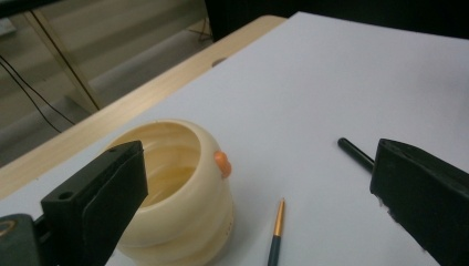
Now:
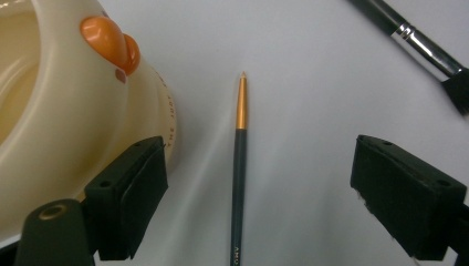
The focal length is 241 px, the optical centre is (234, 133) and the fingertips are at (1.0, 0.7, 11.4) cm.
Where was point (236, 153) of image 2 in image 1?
[271, 253]
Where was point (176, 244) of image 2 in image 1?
out of view
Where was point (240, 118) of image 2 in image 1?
[277, 227]
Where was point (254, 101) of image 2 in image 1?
[288, 217]
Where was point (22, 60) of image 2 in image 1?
[163, 166]
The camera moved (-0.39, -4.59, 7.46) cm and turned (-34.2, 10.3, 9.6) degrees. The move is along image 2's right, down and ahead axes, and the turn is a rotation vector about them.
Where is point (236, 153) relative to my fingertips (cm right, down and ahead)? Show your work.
Same point in image 1: (271, 253)
Lens distortion: small
With the camera's turn undone = (271, 253) rotated by (34.2, -10.3, -9.6) degrees = (231, 97)
Shift in y = 97 - 153 = -56 px
Pixels from centre = 97 - 133 = -36 px
Depth = (focal length × move down - pixels from centre × move ahead) / shift = (241 × (-4.59) - (-36) × 7.46) / (-56) = (-1106.19 - (-268.56)) / (-56) = -837.63 / (-56) = 15.0 cm
Right of the camera = (x - centre x) × depth / focal length = (236 - 234) × 15.0 / 241 = 0.1 cm
Down from the camera = (y - centre y) × depth / focal length = (153 - 133) × 15.0 / 241 = 1.2 cm
From the fingertips = (right, down, depth) - fingertips = (0.1, 1.2, 15.0) - (1.0, 0.7, 11.4) = (-0.9, 0.5, 3.6) cm
Between the fingers? no
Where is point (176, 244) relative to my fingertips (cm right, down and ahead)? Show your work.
Same point in image 1: out of view, so can't triangulate
Depth by eye ≈ 14.9 cm
Right of the camera = (x - centre x) × depth / focal length = (176 - 234) × 14.9 / 241 = -3.6 cm
Down from the camera = (y - centre y) × depth / focal length = (244 - 133) × 14.9 / 241 = 6.9 cm
From the fingertips = (right, down, depth) - fingertips = (-3.6, 6.9, 14.9) - (1.0, 0.7, 11.4) = (-4.6, 6.2, 3.5) cm
Between the fingers? no
